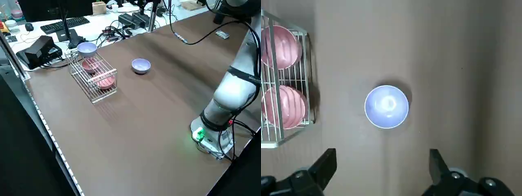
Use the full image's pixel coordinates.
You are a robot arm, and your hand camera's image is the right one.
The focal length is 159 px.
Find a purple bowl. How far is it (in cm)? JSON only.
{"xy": [386, 107], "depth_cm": 53.7}
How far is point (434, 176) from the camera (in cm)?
11.8
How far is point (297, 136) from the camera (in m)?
0.568
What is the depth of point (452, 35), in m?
0.498
